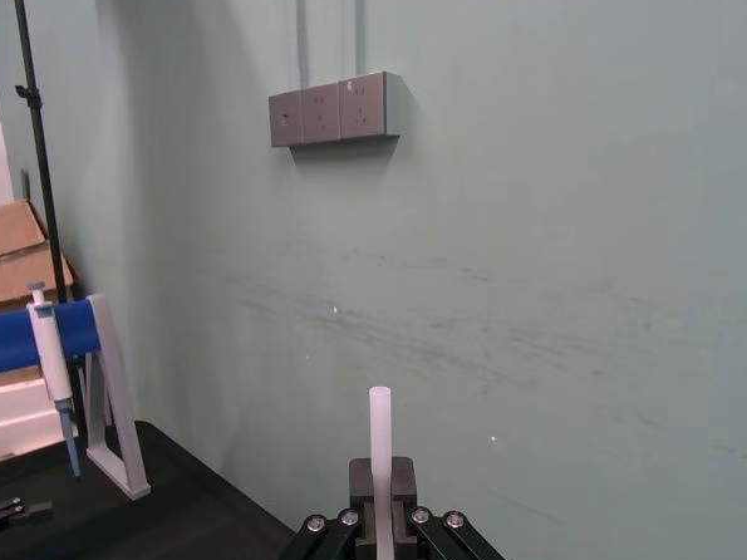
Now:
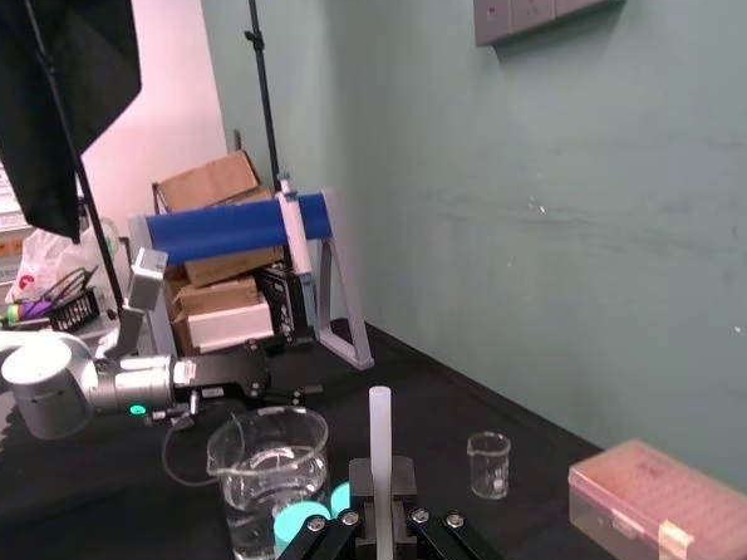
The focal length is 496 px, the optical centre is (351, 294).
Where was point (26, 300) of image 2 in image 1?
out of view
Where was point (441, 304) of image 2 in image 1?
[243, 390]
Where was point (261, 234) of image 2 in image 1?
[7, 354]
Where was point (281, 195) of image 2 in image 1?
[33, 308]
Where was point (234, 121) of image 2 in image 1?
[21, 160]
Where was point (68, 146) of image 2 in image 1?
out of view
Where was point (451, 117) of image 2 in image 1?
[251, 206]
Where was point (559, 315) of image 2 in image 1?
[352, 413]
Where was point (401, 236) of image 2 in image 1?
[203, 316]
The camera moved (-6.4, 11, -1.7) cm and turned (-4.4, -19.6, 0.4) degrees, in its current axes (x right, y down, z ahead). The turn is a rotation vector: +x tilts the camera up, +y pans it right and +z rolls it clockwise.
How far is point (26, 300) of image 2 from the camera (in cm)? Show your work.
Match in image 1: out of view, so can't triangulate
Estimated depth ≈ 141.5 cm
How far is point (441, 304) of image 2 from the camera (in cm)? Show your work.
Match in image 1: (243, 390)
Lens distortion: small
With the camera's turn undone = (243, 390) rotated by (4.4, 19.6, -0.4) degrees = (416, 350)
Disparity in y = 350 − 304 = 46 px
Pixels from centre = 350 − 294 = 56 px
Depth = (focal length × move down − pixels from centre × move ahead) / disparity = (496 × 11 − 56 × (-1.7)) / 46 = (5456 − (-95.2)) / 46 = 5551.2 / 46 = 120.7 cm
